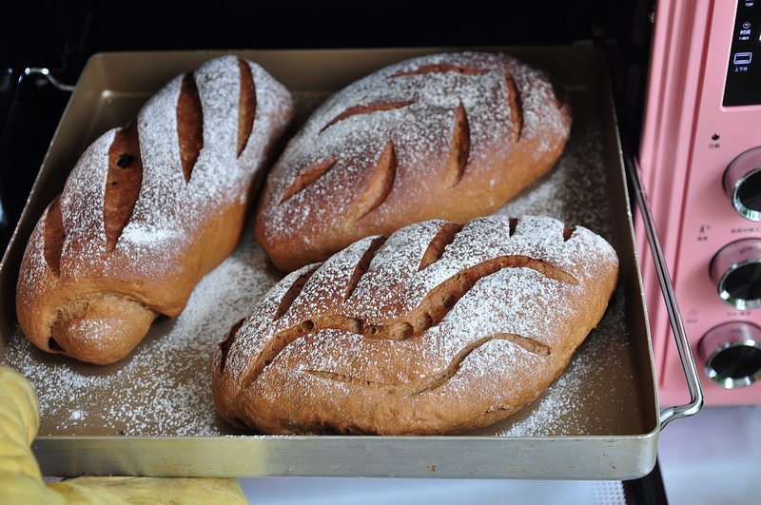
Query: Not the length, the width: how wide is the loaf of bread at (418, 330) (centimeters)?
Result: 12.0 cm
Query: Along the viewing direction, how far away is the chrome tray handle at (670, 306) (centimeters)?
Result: 67.2 cm
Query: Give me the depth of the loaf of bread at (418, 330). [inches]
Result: 27.0 in
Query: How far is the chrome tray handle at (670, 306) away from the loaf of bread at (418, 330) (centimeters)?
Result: 14.6 cm
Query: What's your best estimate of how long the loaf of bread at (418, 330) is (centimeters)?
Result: 24.8 cm
